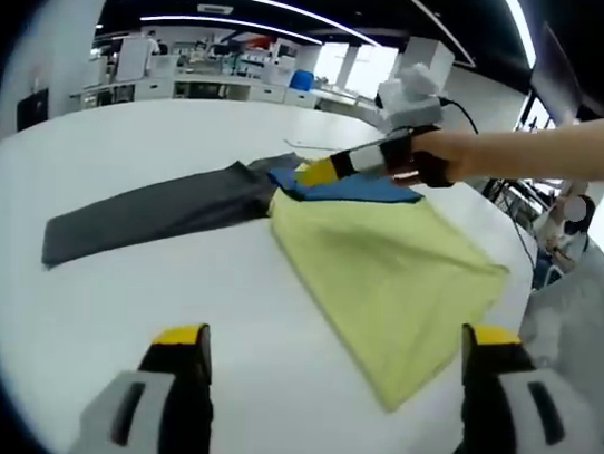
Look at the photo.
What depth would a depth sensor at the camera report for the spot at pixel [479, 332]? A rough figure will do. About 71 millimeters
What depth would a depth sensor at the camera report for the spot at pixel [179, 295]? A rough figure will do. About 177 millimeters
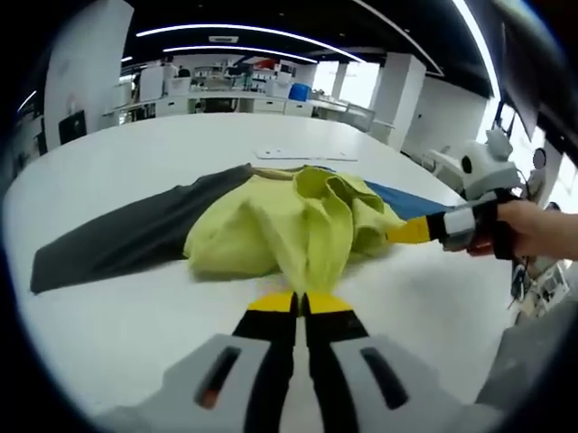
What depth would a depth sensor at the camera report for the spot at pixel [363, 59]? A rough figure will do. About 4343 millimeters
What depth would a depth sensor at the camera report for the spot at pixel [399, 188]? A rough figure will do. About 440 millimeters
